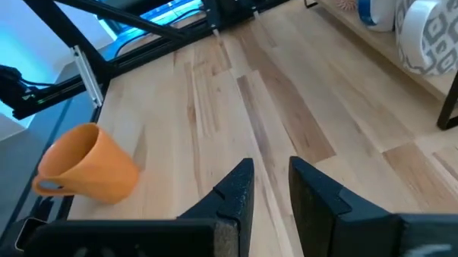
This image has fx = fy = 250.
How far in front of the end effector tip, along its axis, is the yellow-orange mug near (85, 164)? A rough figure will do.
About 17cm.

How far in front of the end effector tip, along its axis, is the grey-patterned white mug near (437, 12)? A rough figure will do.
About 14cm.

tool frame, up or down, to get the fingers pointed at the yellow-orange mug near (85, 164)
Down.

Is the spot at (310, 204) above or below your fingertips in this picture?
Below.

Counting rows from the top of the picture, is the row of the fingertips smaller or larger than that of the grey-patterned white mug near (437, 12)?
Larger.

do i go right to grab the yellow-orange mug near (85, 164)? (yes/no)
No.

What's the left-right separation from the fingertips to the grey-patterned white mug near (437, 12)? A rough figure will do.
Right by 15cm.

